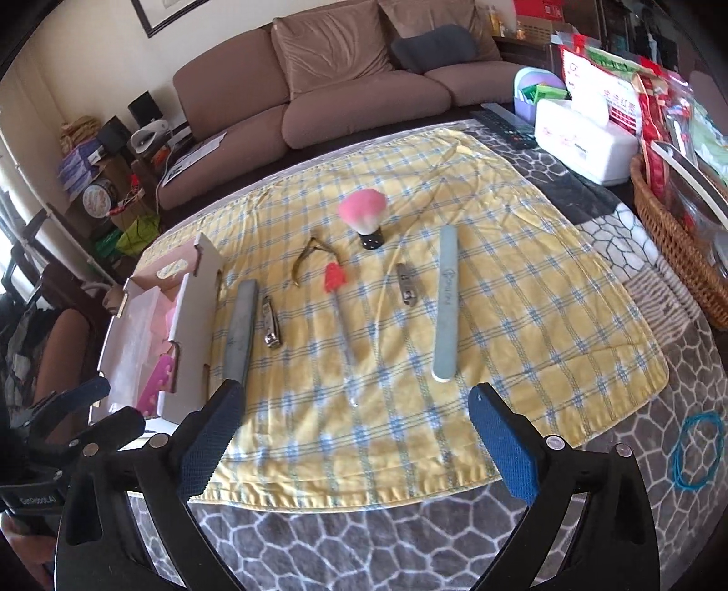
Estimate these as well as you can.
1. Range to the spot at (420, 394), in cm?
about 20.8 cm
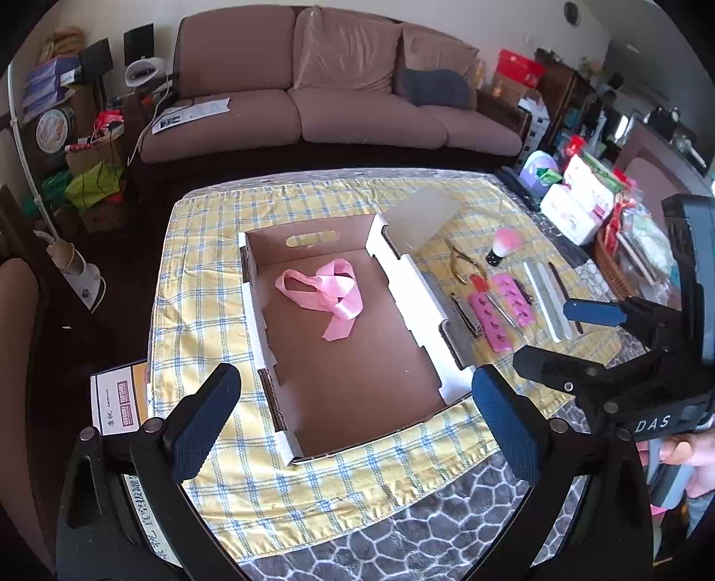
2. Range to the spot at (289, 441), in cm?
about 17.9 cm
